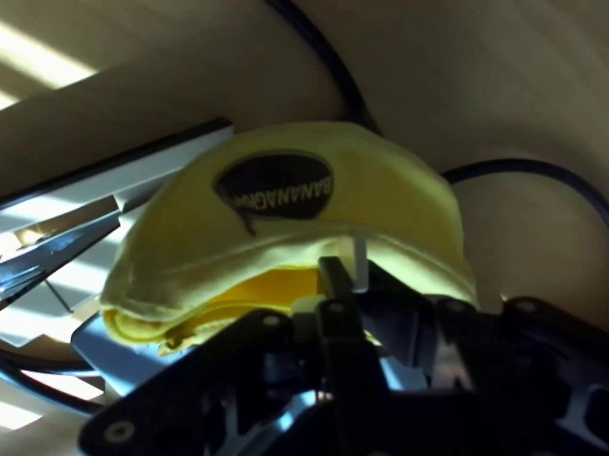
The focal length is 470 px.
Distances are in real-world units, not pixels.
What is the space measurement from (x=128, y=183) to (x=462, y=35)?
182 millimetres

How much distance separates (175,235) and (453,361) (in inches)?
3.67

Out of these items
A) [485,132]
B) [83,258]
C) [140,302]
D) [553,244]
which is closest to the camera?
[140,302]

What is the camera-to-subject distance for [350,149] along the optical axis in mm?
170

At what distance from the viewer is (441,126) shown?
255 mm

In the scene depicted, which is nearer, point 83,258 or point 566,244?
point 83,258

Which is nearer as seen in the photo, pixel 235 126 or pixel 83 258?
pixel 83 258

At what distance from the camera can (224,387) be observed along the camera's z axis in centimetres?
9.7

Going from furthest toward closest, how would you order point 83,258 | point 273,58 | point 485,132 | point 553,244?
point 553,244, point 485,132, point 273,58, point 83,258

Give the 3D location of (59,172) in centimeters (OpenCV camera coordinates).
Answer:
(-11.7, -2.7, 21.4)

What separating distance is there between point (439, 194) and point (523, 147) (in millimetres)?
120

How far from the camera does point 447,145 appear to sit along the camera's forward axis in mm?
258

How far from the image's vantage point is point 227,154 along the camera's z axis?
0.165 meters

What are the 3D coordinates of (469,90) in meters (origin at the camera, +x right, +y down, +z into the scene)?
(0.087, -0.073, 0.254)

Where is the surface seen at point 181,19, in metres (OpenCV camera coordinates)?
(-0.057, -0.097, 0.213)

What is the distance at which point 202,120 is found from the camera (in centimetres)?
22.5

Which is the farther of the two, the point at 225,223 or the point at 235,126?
the point at 235,126

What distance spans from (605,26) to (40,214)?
0.297m

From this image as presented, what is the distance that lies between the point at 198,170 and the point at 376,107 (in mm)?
118

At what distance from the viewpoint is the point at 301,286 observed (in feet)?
0.582

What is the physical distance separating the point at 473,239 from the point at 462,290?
0.373 feet

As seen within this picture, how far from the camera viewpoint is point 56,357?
231 millimetres

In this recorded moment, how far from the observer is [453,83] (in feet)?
0.823
